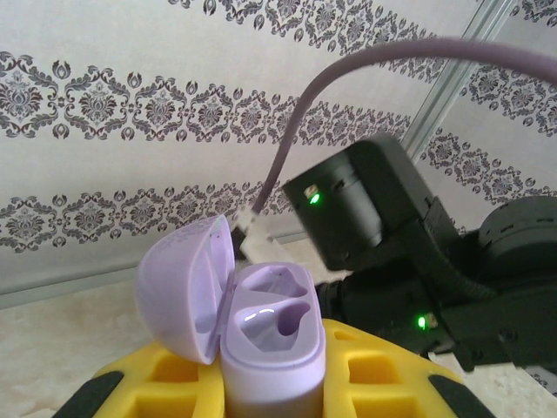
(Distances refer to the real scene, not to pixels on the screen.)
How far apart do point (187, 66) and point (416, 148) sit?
0.504 m

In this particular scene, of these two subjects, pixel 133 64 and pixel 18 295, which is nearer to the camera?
pixel 133 64

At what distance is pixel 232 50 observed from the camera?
14.12 inches

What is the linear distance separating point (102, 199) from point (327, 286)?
27.9 cm

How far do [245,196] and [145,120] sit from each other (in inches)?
7.85

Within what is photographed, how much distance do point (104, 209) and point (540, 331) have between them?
0.391m

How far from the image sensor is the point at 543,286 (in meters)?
0.129

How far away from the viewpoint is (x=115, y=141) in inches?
13.59

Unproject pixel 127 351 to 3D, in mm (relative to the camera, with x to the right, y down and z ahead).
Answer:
(-148, 142, 346)

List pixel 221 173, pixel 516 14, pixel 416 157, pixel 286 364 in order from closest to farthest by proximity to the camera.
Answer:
pixel 286 364 → pixel 221 173 → pixel 516 14 → pixel 416 157

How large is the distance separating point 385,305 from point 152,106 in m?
0.291

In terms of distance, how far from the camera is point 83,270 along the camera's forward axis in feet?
1.363

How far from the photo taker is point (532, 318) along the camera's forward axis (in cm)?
13.0

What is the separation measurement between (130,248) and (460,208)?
0.579 metres

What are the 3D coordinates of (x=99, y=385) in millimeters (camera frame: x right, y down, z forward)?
(-32, 32, 63)

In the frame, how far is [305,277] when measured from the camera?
8.9 cm

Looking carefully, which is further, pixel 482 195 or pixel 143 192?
pixel 482 195

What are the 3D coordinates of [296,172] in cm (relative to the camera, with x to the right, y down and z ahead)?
(3.8, -6.3, 55.4)

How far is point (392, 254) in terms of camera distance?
17.6 centimetres

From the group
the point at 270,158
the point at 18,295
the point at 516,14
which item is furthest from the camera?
the point at 516,14

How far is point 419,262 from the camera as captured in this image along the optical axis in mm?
167

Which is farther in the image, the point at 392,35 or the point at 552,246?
the point at 392,35

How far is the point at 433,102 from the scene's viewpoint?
63.9 centimetres
